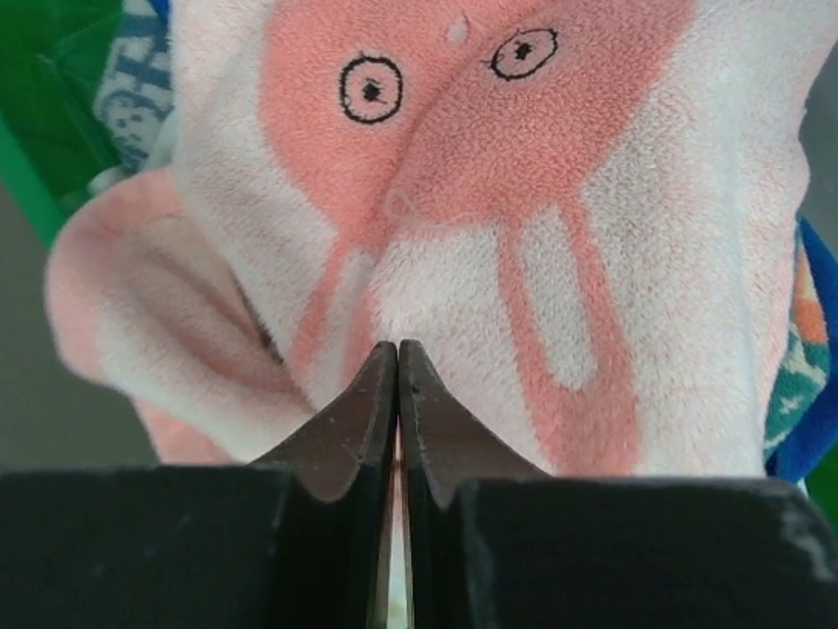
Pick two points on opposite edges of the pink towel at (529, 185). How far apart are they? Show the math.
Physical span ≈ 20.7 cm
Opposite edges: (117, 185), (806, 185)
Apparent span = 806 - 117 = 689 px
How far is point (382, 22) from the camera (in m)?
0.176
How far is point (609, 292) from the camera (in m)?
0.154
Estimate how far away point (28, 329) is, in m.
0.264
